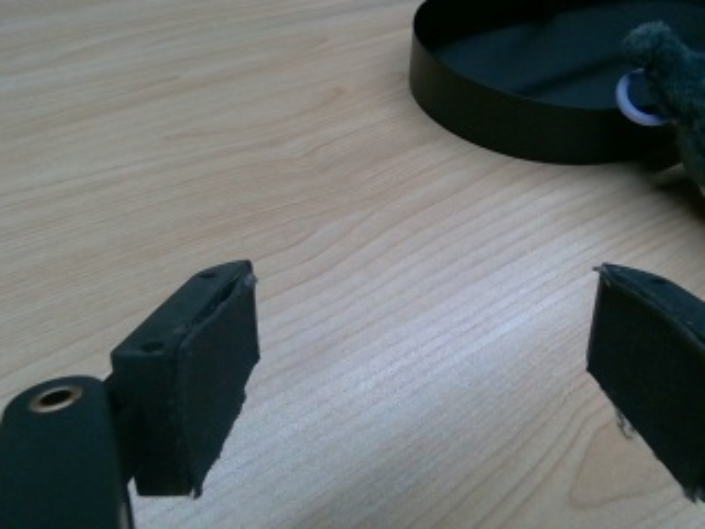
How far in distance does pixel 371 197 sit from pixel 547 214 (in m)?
0.077

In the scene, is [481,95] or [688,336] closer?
[688,336]

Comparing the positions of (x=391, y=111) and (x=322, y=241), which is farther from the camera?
(x=391, y=111)

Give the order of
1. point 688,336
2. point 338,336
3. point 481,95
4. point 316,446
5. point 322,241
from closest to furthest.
1. point 688,336
2. point 316,446
3. point 338,336
4. point 322,241
5. point 481,95

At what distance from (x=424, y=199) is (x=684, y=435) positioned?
5.98 inches

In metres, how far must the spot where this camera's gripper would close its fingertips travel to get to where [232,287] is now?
0.044

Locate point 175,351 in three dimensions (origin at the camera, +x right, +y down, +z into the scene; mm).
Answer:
(-25, 12, 68)

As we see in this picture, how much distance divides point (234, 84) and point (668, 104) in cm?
21.6

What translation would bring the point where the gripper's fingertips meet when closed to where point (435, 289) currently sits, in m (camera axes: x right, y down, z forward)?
(0.016, 0.002, 0.065)

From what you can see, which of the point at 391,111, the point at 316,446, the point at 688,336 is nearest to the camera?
the point at 688,336

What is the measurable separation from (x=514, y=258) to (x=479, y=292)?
0.078 feet

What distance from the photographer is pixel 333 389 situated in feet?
0.499

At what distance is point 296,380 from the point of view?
0.154 metres

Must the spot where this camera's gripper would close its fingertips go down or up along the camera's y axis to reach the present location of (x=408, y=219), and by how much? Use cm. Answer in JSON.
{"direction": "up", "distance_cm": 2.7}

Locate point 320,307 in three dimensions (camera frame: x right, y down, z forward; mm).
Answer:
(-11, 15, 172)

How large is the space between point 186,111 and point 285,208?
0.096 m

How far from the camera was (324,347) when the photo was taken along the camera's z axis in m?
0.162

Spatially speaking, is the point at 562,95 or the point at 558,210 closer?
the point at 558,210

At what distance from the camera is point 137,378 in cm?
6.8

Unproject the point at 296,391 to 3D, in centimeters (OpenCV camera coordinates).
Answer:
(-1.7, 4.0, 15.1)

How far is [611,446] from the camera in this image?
0.454 feet

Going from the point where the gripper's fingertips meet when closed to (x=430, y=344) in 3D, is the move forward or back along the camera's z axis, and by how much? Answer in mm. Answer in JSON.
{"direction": "forward", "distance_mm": 49}

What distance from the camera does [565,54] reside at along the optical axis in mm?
293

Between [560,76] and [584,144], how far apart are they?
8.0 centimetres

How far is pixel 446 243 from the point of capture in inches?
7.59

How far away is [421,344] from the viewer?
16.2cm

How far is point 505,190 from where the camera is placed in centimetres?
21.4
